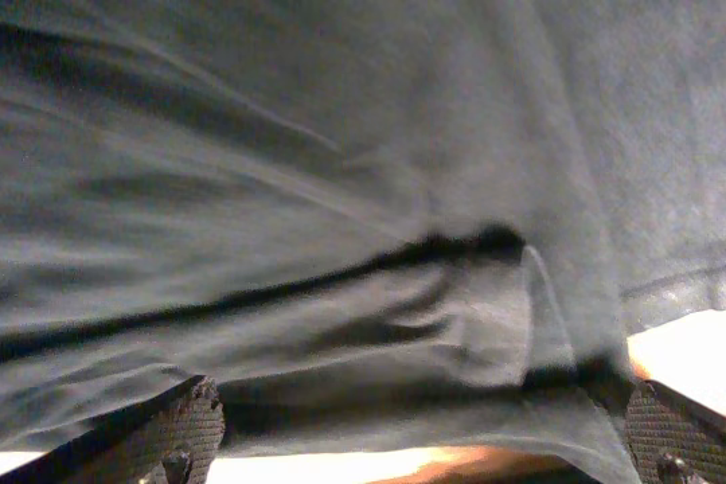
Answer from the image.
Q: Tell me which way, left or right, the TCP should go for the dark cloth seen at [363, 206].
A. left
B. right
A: A
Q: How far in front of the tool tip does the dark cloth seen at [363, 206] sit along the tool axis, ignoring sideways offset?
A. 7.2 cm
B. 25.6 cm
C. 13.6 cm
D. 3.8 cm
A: A
